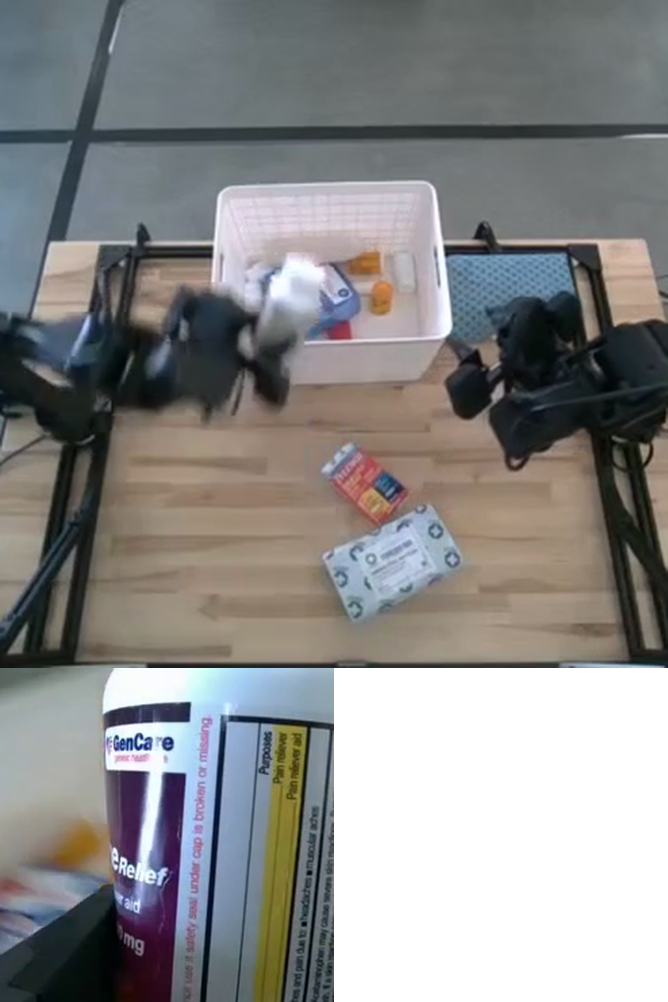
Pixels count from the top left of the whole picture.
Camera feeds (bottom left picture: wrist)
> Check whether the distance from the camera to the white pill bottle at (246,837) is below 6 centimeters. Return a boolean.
false
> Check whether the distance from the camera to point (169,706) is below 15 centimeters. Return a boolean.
true
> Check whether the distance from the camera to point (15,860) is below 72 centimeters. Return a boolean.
true
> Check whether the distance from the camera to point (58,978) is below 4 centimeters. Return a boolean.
false
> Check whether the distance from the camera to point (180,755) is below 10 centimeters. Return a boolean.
true
